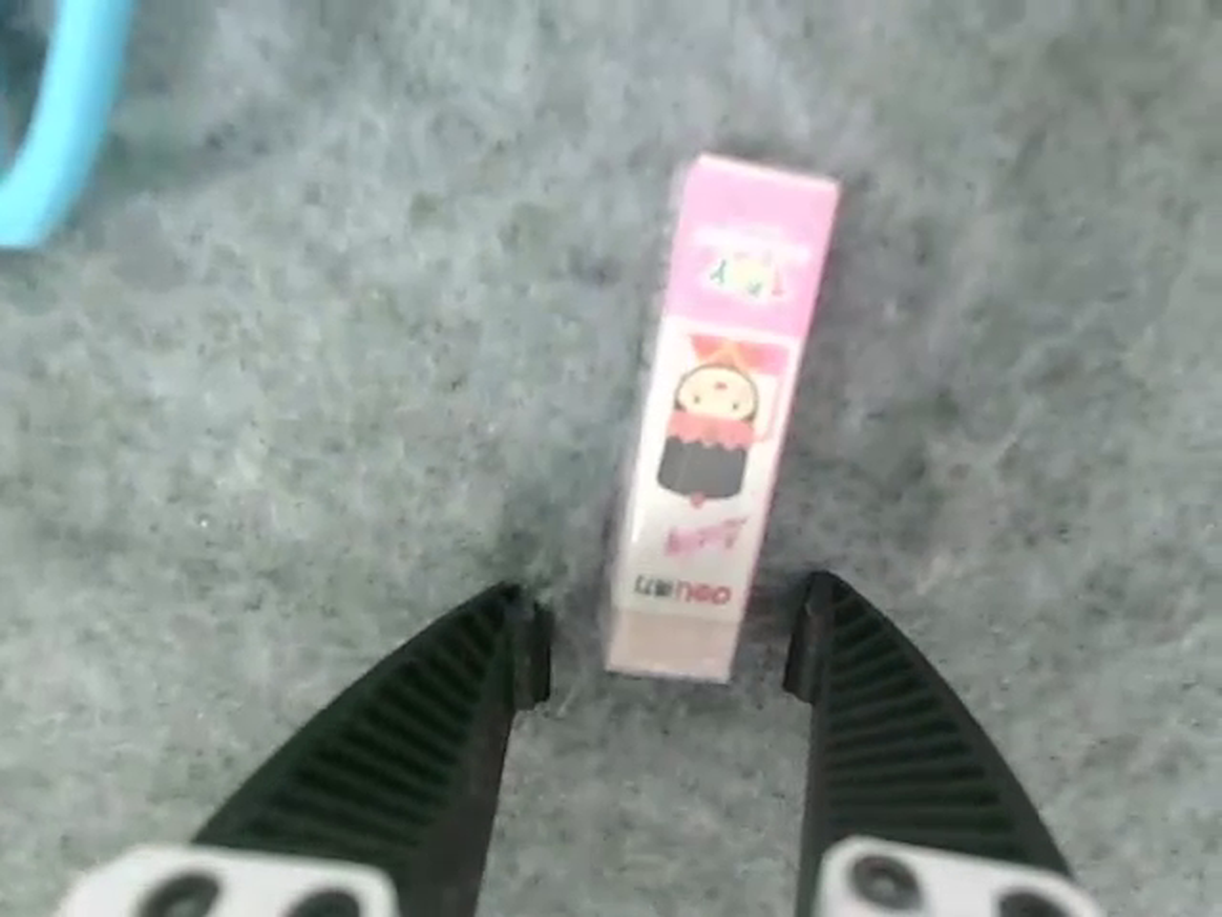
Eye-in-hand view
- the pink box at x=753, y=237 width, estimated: 0.018 m.
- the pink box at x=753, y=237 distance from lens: 0.103 m.
